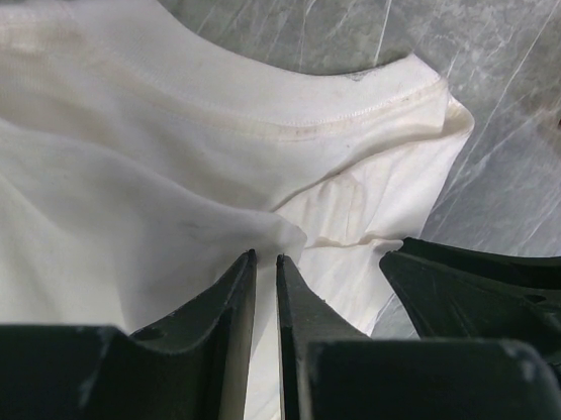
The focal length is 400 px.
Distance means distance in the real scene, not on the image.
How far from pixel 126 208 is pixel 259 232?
0.198 feet

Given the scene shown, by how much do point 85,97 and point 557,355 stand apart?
21.3cm

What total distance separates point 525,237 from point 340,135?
37.0cm

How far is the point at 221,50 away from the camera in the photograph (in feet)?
0.457

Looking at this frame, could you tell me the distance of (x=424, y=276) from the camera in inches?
8.54

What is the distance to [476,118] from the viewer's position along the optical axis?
0.267m

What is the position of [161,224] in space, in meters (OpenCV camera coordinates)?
(-0.045, 0.006, 0.150)

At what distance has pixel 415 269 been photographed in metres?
0.219

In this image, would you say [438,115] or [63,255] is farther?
[438,115]

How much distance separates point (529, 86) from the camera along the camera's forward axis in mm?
290

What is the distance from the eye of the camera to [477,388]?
31 millimetres

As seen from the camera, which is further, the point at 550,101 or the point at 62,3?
the point at 550,101

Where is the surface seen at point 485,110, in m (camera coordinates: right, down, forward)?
(0.140, -0.068, 0.269)

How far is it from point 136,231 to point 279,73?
0.269ft

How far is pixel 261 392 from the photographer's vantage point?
9.54 inches

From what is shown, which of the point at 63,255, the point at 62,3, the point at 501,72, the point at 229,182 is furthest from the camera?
the point at 501,72

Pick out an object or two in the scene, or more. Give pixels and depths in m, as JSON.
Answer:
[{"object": "white cloth", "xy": [142, 174], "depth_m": 0.137}]

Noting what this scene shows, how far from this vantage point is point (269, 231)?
0.595 feet
